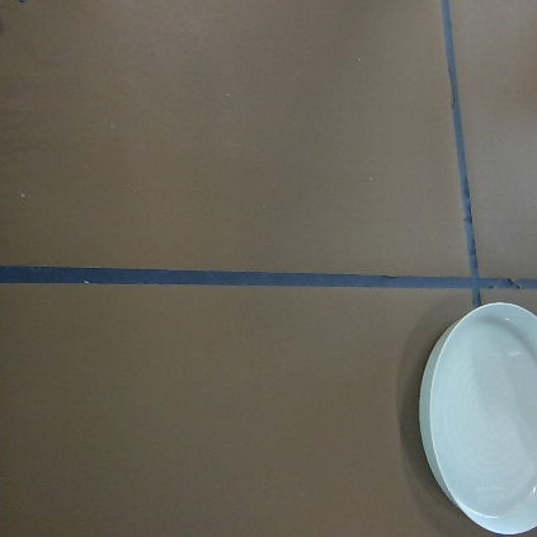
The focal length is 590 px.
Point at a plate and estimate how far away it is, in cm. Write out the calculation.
Location: (498, 387)
Edges: (500, 304), (500, 532)
Span in the image = 532 − 304 = 228 px
Real span ≈ 18.4 cm
Depth = focal length × real span / span in the image = 590 × 18.4 / 228 = 47.6 cm
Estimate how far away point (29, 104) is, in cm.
35.2
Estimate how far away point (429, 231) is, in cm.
49.6
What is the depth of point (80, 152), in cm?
36.3
